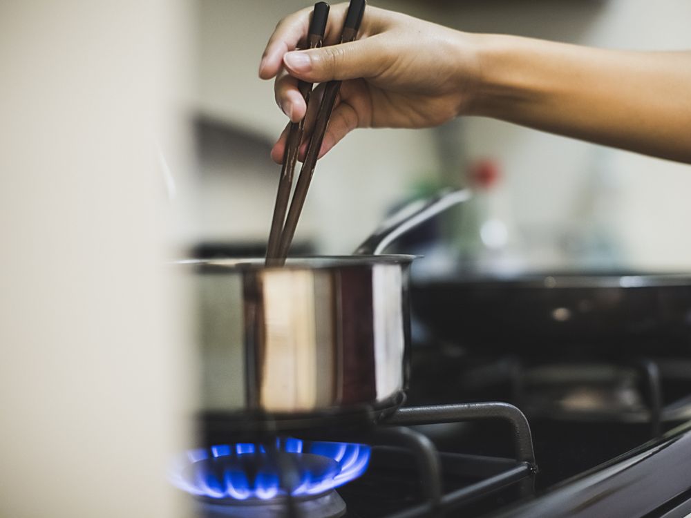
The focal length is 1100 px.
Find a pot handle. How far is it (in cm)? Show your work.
Pixel: (410, 219)
Edge pixels: (353, 253), (469, 190)
Apparent size = √((469 − 353)² + (253 − 190)²) = 132 px
Real size ≈ 10.5 cm
Depth = focal length × real size / apparent size = 1100 × 10.5 / 132 = 87.5 cm
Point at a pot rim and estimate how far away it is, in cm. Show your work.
Pixel: (300, 262)
Edge pixels: (175, 262), (418, 256)
Apparent size = √((418 − 175)² + (262 − 256)²) = 243 px
Real size ≈ 14.9 cm
Depth = focal length × real size / apparent size = 1100 × 14.9 / 243 = 67.4 cm
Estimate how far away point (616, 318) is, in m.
1.051
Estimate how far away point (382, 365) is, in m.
0.690
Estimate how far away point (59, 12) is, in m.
0.537
